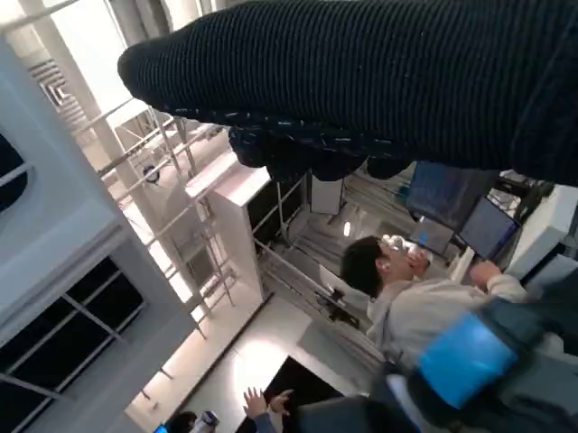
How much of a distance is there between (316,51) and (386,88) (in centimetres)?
1.5

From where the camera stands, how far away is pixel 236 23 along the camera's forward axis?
0.245ft

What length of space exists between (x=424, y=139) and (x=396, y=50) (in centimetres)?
1.6

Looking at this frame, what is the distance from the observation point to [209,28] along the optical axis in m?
0.078

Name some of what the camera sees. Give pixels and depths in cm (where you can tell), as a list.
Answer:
- person (406, 292)
- glove (379, 81): 6.4 cm

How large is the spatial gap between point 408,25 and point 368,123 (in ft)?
0.057

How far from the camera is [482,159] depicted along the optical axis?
64mm

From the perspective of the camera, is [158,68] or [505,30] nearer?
[505,30]

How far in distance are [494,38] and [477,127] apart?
0.045ft

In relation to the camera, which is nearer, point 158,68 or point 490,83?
point 490,83

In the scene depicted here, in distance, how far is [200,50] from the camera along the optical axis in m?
0.078

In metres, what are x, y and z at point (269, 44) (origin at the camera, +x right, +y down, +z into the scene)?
(-0.004, -0.033, 0.071)

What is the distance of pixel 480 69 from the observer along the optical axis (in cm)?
5.7

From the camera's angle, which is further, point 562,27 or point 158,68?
point 158,68

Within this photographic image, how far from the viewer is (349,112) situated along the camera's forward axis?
0.069 meters

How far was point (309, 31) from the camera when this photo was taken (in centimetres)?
6.8

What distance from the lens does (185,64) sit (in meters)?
0.080

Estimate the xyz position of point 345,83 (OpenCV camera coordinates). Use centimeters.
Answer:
(1.1, -2.4, 6.7)
